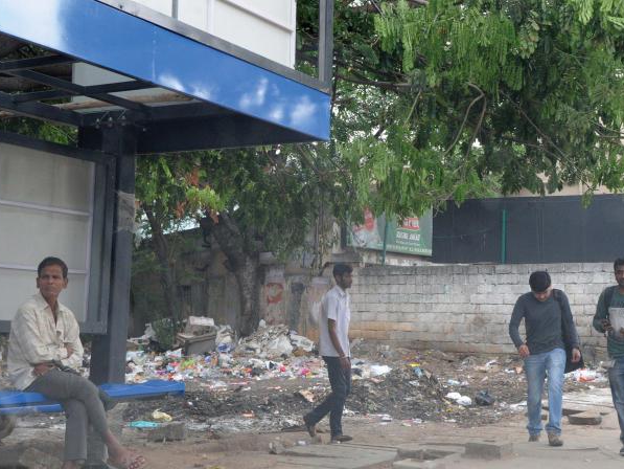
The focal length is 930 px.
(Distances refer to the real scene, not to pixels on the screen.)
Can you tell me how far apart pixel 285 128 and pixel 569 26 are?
2364 millimetres

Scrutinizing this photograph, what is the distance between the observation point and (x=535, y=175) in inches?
374

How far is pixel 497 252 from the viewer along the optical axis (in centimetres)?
2283

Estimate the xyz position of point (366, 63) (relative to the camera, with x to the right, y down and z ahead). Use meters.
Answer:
(0.55, -1.74, 9.45)

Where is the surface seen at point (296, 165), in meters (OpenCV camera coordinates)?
(-0.21, -0.91, 12.33)

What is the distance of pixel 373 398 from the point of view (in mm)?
12603

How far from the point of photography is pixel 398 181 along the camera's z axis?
26.7ft

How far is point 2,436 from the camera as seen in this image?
8081 mm

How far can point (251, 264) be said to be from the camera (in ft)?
71.1

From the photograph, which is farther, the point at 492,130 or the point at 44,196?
the point at 492,130

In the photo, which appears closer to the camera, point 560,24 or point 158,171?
point 560,24

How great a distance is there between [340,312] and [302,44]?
266 centimetres

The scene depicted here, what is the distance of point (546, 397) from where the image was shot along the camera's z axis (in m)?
13.2

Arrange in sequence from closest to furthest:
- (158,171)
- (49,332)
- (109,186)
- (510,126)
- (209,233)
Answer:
(49,332) < (109,186) < (510,126) < (158,171) < (209,233)

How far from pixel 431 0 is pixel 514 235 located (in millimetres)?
15911

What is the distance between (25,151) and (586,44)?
14.9 ft

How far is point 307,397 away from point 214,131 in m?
5.71

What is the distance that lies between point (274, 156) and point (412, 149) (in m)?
3.87

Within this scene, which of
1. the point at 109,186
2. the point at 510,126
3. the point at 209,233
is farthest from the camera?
the point at 209,233

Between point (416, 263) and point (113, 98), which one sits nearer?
point (113, 98)

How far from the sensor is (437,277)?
19.6m

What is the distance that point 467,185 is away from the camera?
8774mm

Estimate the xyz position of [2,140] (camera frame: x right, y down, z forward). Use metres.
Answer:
(-2.33, -0.71, 6.96)
